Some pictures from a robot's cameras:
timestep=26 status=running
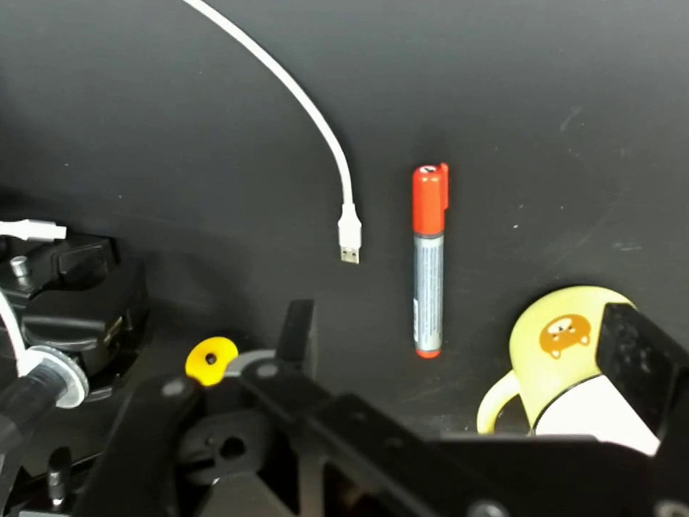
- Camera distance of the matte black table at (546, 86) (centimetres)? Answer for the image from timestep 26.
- Approximately 27.4 centimeters.
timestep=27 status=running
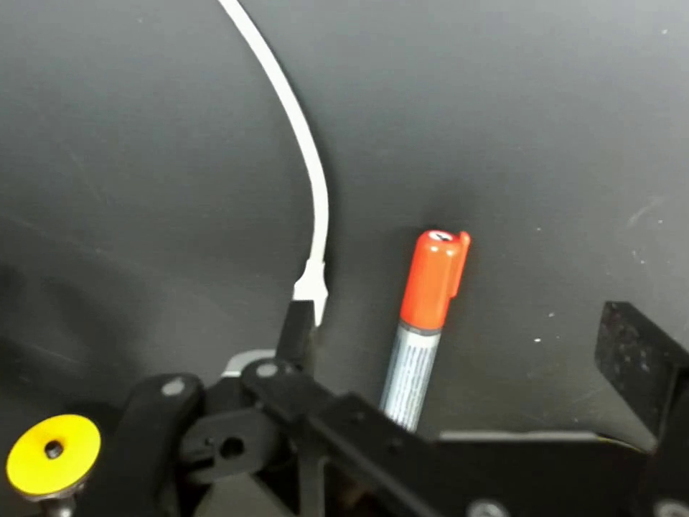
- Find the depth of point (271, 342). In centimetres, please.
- About 23.4 centimeters.
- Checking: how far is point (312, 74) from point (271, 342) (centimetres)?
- It's about 11.4 centimeters.
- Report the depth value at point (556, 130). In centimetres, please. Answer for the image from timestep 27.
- 19.2 centimeters, roughly.
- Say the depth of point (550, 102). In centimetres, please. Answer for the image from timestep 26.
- Point (550, 102) sits about 27.8 centimeters away.
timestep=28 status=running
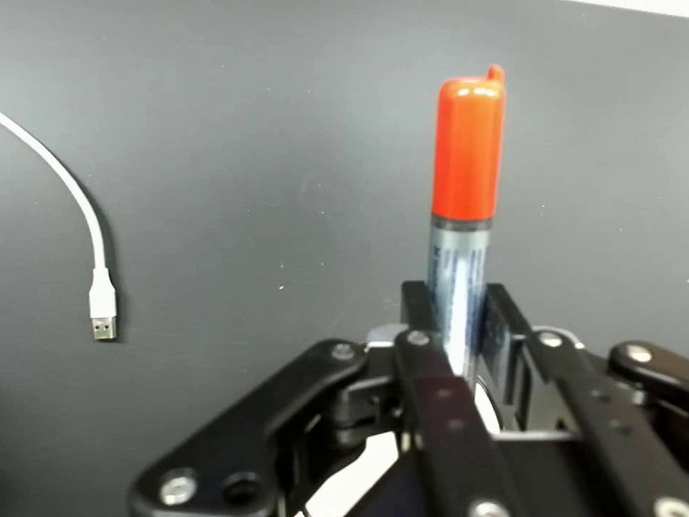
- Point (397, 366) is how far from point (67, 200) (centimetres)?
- The distance is about 27.0 centimeters.
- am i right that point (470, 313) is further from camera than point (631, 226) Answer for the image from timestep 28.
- No.
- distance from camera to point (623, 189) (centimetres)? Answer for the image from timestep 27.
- Estimated at 19.9 centimeters.
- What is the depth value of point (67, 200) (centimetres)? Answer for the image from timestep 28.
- That's 31.6 centimeters.
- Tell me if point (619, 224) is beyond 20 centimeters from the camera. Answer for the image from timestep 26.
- Yes.
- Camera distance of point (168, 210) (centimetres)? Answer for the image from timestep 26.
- The camera is 32.4 centimeters from point (168, 210).
